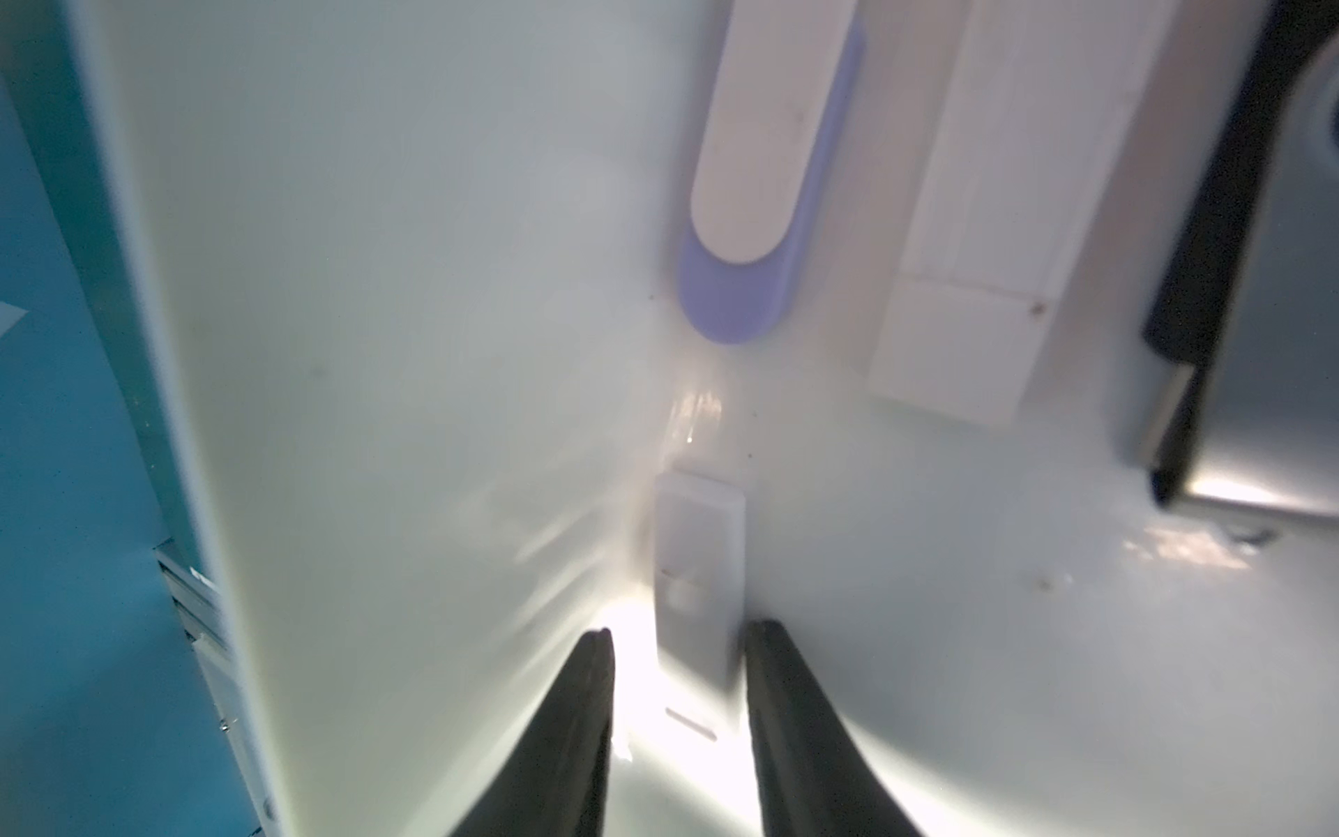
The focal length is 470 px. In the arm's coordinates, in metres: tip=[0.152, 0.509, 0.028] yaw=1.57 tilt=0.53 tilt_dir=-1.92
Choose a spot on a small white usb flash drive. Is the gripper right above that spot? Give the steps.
Small white usb flash drive: pixel (699, 581)
Going straight down, the gripper lands at: (673, 665)
Error right in the picture ≈ 0.005 m
Error up in the picture ≈ 0.020 m
Picture right, in the arm's axes = (cos(yaw), sin(yaw)) = (cos(1.57), sin(1.57)) = (0.001, 1.000)
Picture up, in the arm's axes = (-sin(yaw), cos(yaw)) = (-1.000, 0.001)
Move = error right * picture right + error up * picture up = 0.005 * (0.001, 1.000) + 0.020 * (-1.000, 0.001) = (-0.020, 0.005) m
Goal = tip + move = (0.152, 0.509) + (-0.020, 0.005) = (0.132, 0.514) m
Length of the move = sqrt((-0.020)^2 + 0.005^2) = 0.021 m
Lined up (within 0.02 m)? 0.021 >= 0.02, so no
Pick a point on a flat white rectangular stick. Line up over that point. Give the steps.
Flat white rectangular stick: pixel (978, 217)
Going straight down, the gripper lands at: (673, 665)
Error right in the picture ≈ 0.040 m
Error up in the picture ≈ 0.080 m
Picture right, in the arm's axes = (cos(yaw), sin(yaw)) = (cos(1.57), sin(1.57)) = (0.001, 1.000)
Picture up, in the arm's axes = (-sin(yaw), cos(yaw)) = (-1.000, 0.001)
Move = error right * picture right + error up * picture up = 0.040 * (0.001, 1.000) + 0.080 * (-1.000, 0.001) = (-0.080, 0.040) m
Goal = tip + move = (0.152, 0.509) + (-0.080, 0.040) = (0.072, 0.549) m
Length of the move = sqrt((-0.080)^2 + 0.040^2) = 0.089 m
Lined up already (within 0.02 m)? 0.089 >= 0.02, so no
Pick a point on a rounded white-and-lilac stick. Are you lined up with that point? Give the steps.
Rounded white-and-lilac stick: pixel (761, 182)
Going straight down, the gripper lands at: (673, 665)
Error right in the picture ≈ 0.012 m
Error up in the picture ≈ 0.085 m
Picture right, in the arm's axes = (cos(yaw), sin(yaw)) = (cos(1.57), sin(1.57)) = (0.001, 1.000)
Picture up, in the arm's axes = (-sin(yaw), cos(yaw)) = (-1.000, 0.001)
Move = error right * picture right + error up * picture up = 0.012 * (0.001, 1.000) + 0.085 * (-1.000, 0.001) = (-0.085, 0.012) m
Goal = tip + move = (0.152, 0.509) + (-0.085, 0.012) = (0.067, 0.521) m
Length of the move = sqrt((-0.085)^2 + 0.012^2) = 0.086 m
Lined up (within 0.02 m)? 0.086 >= 0.02, so no
